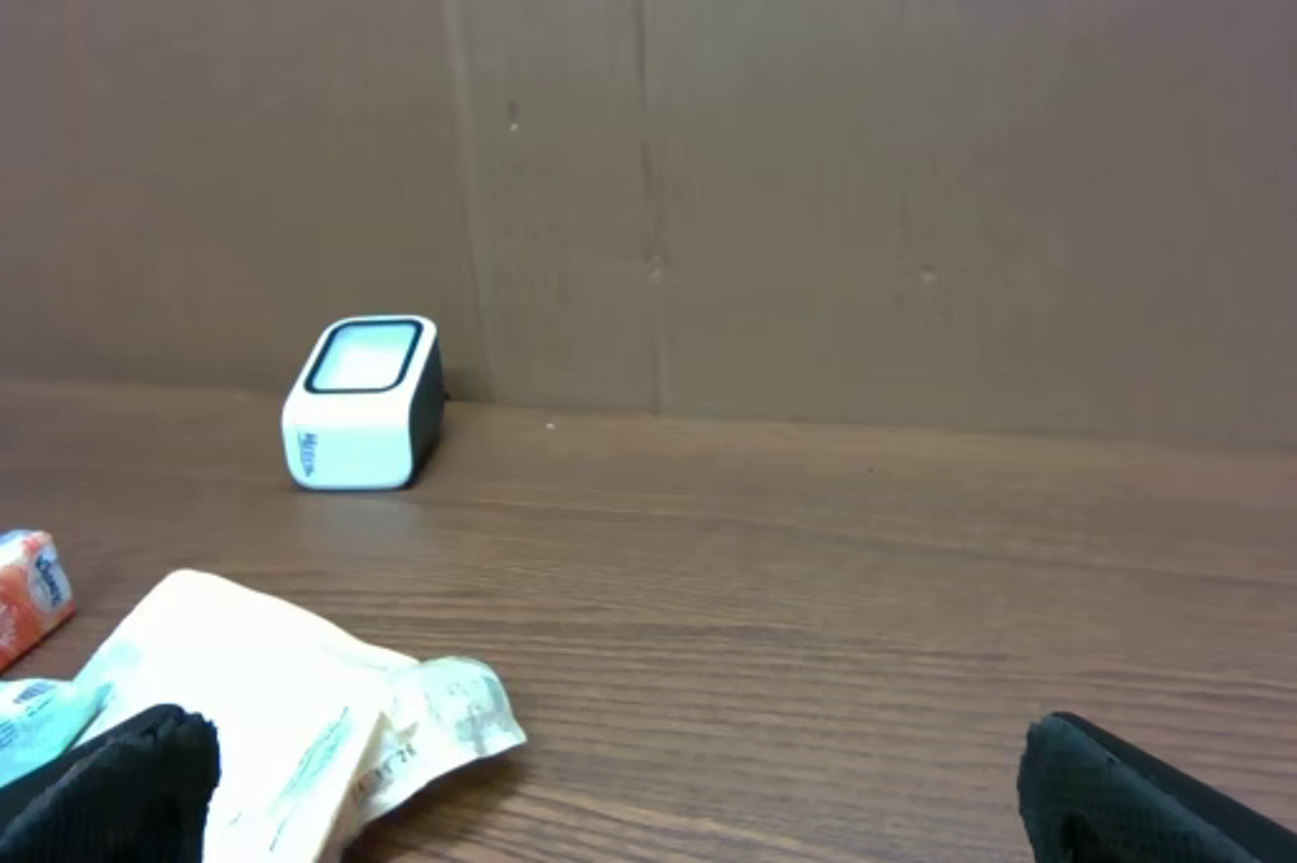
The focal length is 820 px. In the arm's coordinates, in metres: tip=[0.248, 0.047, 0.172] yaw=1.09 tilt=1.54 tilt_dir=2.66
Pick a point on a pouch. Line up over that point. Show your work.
Pouch: pixel (263, 697)
Where the gripper would land: below the image
Error right in the image ≈ -0.157 m
Error up in the image ≈ 0.181 m
Image right, in the arm's axes = (cos(yaw), sin(yaw)) = (cos(1.09), sin(1.09)) = (0.462, 0.887)
Image up, in the arm's axes = (-sin(yaw), cos(yaw)) = (-0.887, 0.462)
Move = error right × image right + error up × image up = -0.157 × (0.462, 0.887) + 0.181 × (-0.887, 0.462) = (-0.233, -0.056) m
Goal = tip + move = (0.248, 0.047) + (-0.233, -0.056) = (0.015, -0.009) m
Distance to move = √((-0.233)² + (-0.056)²) = 0.240 m
Lined up before the move (within 0.02 m)? 0.240 ≥ 0.02, so no
